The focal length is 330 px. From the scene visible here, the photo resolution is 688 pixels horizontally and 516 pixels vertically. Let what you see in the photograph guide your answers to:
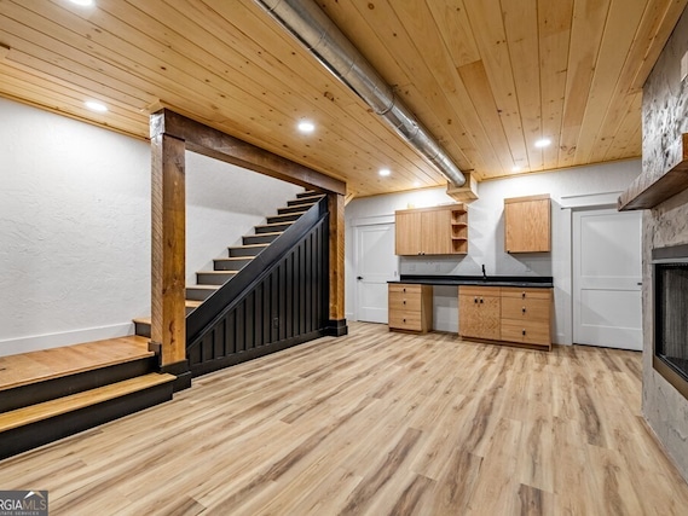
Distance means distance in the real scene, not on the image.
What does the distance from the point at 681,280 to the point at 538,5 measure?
1736 mm

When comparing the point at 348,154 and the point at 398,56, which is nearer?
the point at 398,56

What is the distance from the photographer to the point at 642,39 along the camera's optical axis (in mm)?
1876

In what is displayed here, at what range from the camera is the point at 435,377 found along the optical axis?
10.6 feet

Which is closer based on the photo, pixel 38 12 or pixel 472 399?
pixel 38 12

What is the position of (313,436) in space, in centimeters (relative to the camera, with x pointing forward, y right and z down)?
(216, -19, 119)

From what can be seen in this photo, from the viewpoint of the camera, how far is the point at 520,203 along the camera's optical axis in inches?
186

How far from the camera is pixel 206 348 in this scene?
3.45m

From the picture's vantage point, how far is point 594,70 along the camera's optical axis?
7.31 ft

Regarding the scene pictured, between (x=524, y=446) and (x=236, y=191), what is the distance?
4620 millimetres

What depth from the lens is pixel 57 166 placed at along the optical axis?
3.18m

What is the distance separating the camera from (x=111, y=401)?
245 centimetres

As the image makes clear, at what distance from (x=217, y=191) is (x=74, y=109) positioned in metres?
1.82

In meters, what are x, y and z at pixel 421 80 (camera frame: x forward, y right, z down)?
(2.43, 0.59, -1.34)

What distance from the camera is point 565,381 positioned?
121 inches

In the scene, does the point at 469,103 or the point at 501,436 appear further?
the point at 469,103

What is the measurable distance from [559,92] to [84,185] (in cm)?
444

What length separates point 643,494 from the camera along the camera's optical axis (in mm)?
1530

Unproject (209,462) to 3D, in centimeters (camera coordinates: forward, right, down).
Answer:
(191, -77, 118)

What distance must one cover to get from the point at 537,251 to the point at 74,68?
18.0 feet

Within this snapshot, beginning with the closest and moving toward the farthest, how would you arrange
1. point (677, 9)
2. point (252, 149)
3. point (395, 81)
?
point (677, 9) → point (395, 81) → point (252, 149)

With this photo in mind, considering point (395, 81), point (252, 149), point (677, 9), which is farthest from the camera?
point (252, 149)

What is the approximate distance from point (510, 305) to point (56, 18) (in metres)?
5.09
